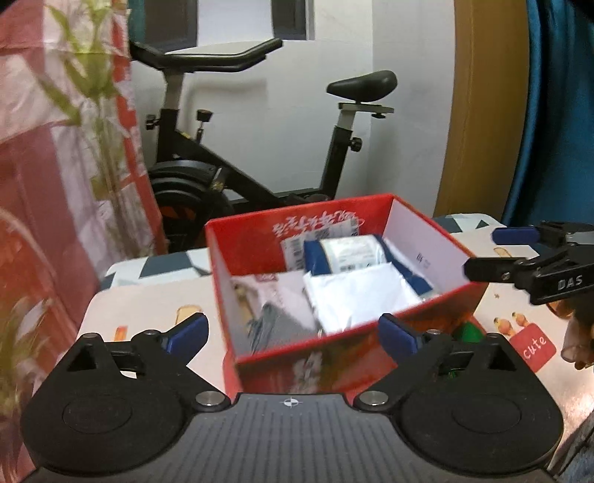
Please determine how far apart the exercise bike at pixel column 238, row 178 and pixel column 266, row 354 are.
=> 80.6 centimetres
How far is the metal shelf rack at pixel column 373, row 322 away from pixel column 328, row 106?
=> I don't see any metal shelf rack in this image.
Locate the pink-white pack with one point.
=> column 271, row 293
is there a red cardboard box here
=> yes
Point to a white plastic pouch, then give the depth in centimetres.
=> column 356, row 297, 34.5 centimetres
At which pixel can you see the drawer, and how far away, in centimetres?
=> I don't see any drawer in this image.
